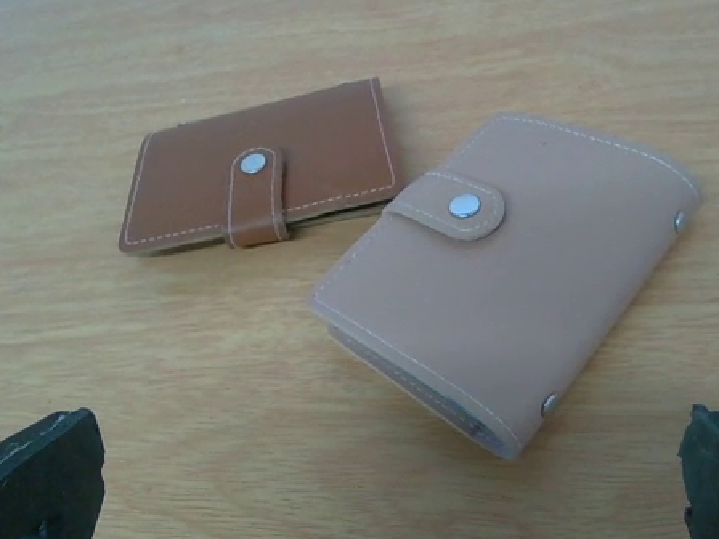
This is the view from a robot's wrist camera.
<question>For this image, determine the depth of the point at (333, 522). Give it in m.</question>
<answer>0.16 m</answer>
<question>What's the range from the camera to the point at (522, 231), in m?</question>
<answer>0.19 m</answer>
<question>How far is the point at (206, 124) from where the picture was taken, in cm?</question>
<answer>27 cm</answer>
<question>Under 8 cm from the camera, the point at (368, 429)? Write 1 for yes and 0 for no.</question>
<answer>0</answer>
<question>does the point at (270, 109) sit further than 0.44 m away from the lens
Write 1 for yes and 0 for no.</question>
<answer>0</answer>
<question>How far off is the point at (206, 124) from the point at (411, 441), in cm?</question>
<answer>17 cm</answer>
